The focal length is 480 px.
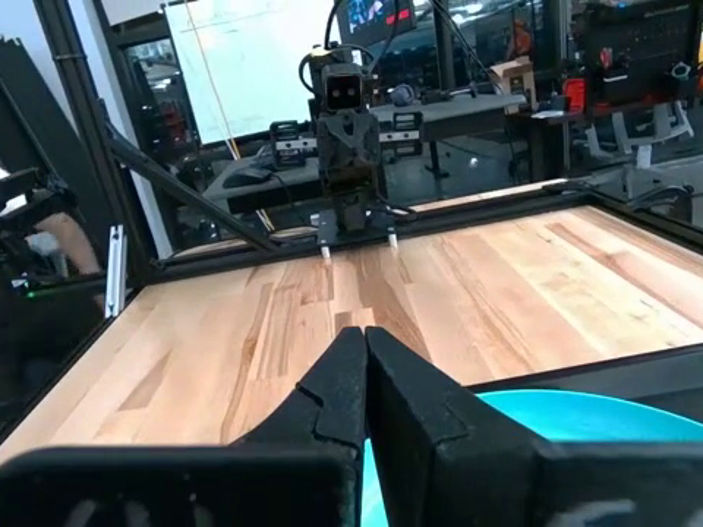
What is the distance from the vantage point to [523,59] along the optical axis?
2.66 meters

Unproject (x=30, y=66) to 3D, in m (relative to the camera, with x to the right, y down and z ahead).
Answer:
(-1.905, -1.168, 2.679)

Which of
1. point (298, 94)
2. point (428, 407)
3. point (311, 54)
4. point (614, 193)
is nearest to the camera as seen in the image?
point (428, 407)

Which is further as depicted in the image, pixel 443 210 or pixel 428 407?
pixel 443 210

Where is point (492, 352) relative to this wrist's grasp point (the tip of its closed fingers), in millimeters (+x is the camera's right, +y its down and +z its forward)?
(122, 60, 323)

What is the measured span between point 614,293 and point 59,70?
0.76 meters

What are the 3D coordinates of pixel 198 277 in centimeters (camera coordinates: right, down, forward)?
(-25.3, 2.3, 76.9)

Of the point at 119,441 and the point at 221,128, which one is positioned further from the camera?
the point at 221,128

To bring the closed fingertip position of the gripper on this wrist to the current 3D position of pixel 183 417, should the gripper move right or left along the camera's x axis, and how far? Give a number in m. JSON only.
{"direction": "left", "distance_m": 0.154}

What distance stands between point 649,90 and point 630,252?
77.69 inches

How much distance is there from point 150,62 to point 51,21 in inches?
117.98

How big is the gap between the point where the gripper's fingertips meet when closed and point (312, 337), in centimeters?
41.1

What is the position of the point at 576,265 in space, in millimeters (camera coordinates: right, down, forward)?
(260, 3, 567)

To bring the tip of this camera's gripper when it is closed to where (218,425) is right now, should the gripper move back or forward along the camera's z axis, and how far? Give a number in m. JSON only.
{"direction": "forward", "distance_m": 0.287}

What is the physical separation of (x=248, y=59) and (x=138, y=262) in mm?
2641

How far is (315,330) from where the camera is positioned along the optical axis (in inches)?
20.75

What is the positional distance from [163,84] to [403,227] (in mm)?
3130

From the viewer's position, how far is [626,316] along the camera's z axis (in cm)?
45.1

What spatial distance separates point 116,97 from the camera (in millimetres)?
3242

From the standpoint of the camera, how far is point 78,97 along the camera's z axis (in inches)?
26.02

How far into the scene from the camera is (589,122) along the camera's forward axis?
2.29m

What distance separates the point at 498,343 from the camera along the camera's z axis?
0.44 metres

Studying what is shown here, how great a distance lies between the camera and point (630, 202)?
0.66m

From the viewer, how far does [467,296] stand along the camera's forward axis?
54.2cm

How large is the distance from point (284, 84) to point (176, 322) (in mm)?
2763

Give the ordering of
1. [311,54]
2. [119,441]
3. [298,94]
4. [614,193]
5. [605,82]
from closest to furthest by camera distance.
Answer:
1. [119,441]
2. [311,54]
3. [614,193]
4. [605,82]
5. [298,94]

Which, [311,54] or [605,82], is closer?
[311,54]
